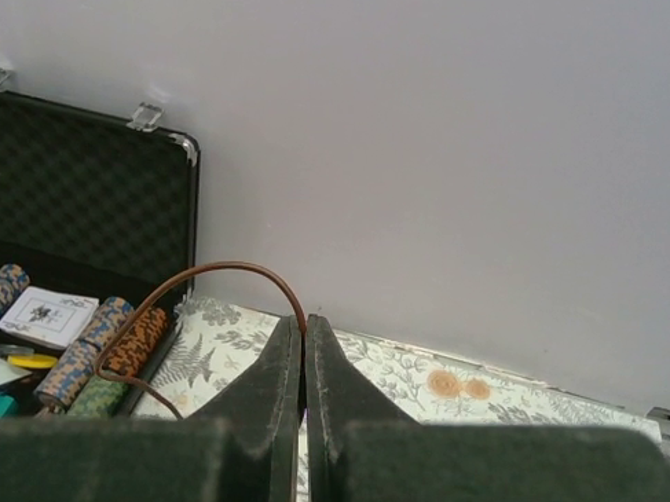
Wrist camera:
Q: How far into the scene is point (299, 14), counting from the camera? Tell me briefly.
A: The estimated depth of point (299, 14) from the camera is 46.8 centimetres.
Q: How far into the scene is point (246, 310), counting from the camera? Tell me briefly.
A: The estimated depth of point (246, 310) from the camera is 69.4 centimetres.
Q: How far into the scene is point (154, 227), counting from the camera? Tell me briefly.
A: The estimated depth of point (154, 227) from the camera is 60.7 centimetres.
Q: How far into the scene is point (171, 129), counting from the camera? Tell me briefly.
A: The estimated depth of point (171, 129) from the camera is 57.3 centimetres.
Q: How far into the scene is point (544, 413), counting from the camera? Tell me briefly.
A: The estimated depth of point (544, 413) from the camera is 63.4 centimetres.
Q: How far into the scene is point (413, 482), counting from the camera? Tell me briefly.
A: The estimated depth of point (413, 482) from the camera is 3.2 centimetres.
